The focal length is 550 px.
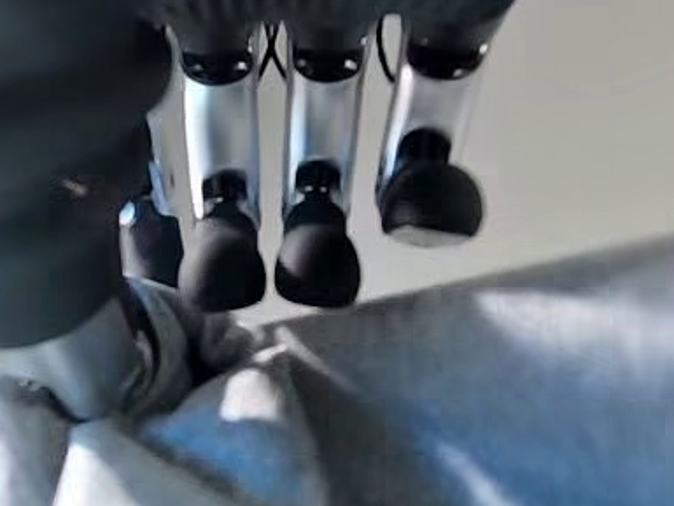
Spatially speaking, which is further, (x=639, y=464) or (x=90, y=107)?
(x=639, y=464)

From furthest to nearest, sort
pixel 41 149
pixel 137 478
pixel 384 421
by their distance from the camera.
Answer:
1. pixel 384 421
2. pixel 137 478
3. pixel 41 149

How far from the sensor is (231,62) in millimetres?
121

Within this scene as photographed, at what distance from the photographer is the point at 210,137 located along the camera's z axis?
131 millimetres

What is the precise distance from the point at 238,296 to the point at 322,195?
3.5 centimetres

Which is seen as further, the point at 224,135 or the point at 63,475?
the point at 224,135

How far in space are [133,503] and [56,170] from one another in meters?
0.051

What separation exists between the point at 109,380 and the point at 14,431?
0.018m

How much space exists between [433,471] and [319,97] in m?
0.085

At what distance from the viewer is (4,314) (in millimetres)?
77

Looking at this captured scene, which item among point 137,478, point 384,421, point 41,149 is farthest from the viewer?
point 384,421

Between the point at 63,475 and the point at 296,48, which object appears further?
the point at 296,48

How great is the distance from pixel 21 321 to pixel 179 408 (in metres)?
0.035

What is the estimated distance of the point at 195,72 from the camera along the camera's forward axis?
121 mm

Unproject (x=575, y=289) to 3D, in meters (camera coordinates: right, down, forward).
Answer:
(0.051, 0.008, 0.131)

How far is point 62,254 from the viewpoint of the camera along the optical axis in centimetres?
7.4

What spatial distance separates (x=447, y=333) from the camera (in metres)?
0.130

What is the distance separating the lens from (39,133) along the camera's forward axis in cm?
5.9

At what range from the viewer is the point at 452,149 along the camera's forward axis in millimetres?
130

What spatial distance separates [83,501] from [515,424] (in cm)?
8.3

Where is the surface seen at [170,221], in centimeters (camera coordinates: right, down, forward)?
(-4.7, -0.9, 15.1)

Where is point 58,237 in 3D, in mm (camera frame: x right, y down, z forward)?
(-38, -2, 72)

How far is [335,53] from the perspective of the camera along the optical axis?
4.91 inches
